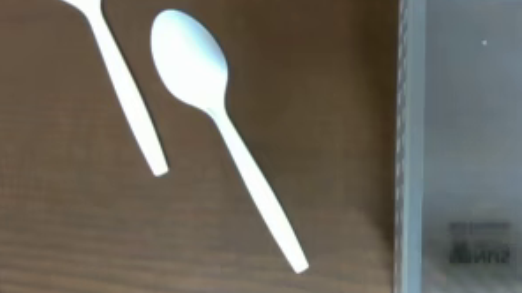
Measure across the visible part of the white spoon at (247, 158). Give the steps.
Physical span ≈ 15.8 cm
Edge pixels: (161, 15), (303, 251)
Span in the image = √((303 − 161)² + (251 − 15)²) = 275 px
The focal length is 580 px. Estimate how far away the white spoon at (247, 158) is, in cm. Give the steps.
Depth = focal length × physical span ÷ span in the image = 580 × 15.8 ÷ 275 = 33.3 cm
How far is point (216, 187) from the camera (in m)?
0.325
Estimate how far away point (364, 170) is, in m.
0.334
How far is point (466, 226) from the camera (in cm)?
33.5
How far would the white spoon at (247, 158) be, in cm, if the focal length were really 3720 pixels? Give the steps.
Depth = focal length × physical span ÷ span in the image = 3720 × 15.8 ÷ 275 = 213.7 cm
